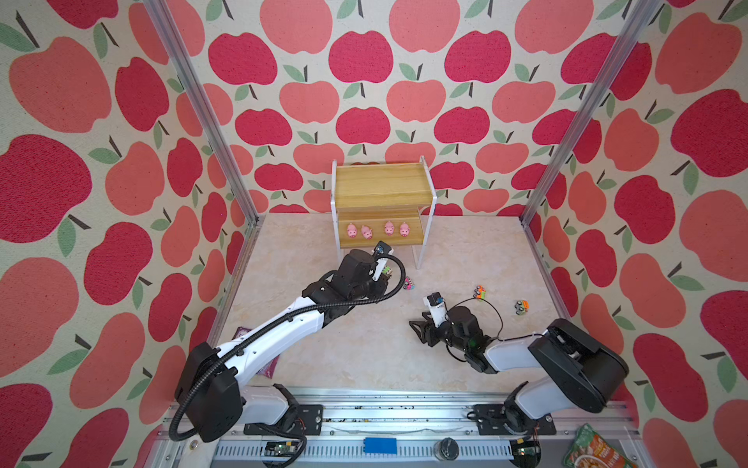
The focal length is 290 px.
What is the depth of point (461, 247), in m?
1.142
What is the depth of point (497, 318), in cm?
76.6
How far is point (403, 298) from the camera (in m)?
0.989
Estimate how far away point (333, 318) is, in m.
0.569
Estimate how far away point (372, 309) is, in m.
0.966
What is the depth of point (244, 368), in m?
0.428
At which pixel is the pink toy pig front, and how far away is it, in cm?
(404, 229), 95.0 cm
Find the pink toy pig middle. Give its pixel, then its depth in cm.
(367, 233), 93.6 cm
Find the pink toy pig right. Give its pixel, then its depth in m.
(351, 231), 0.943 m
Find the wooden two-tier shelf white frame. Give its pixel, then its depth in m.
(374, 205), 0.802 m
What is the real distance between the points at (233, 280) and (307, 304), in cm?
68.8
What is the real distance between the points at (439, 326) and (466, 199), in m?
0.615
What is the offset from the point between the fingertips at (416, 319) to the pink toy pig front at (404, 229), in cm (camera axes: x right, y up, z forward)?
-3.4, 28.9, 4.3
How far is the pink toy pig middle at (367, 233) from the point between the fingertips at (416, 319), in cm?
31.9
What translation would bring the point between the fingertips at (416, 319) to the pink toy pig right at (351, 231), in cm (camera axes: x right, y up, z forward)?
-20.9, 28.2, 3.6
